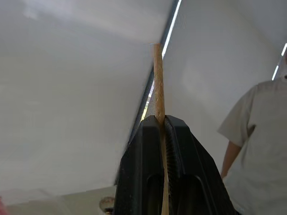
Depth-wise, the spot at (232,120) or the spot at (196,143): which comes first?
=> the spot at (196,143)
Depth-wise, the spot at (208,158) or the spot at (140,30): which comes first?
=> the spot at (208,158)
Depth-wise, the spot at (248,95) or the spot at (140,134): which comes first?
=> the spot at (140,134)
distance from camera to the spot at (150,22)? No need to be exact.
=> approximately 0.80 m
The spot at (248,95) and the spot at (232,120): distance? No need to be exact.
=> approximately 0.14 m
